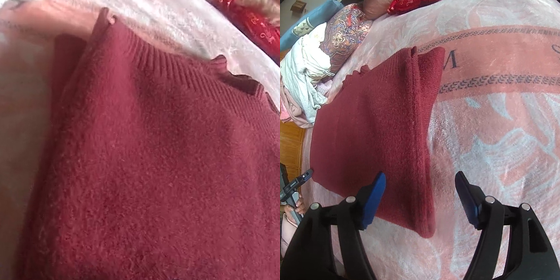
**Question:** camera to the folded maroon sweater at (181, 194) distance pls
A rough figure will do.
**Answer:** Around 17 centimetres.

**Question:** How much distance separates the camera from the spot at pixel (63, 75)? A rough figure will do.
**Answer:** Around 21 centimetres.

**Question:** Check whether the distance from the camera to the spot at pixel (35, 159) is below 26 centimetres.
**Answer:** Yes.

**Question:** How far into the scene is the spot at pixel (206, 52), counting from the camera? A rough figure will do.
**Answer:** Around 40 centimetres.

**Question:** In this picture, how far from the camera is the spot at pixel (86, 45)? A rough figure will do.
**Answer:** Around 23 centimetres.

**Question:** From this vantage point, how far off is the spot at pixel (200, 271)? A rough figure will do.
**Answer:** Around 15 centimetres.

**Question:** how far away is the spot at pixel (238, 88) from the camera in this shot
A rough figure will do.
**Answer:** Around 34 centimetres.

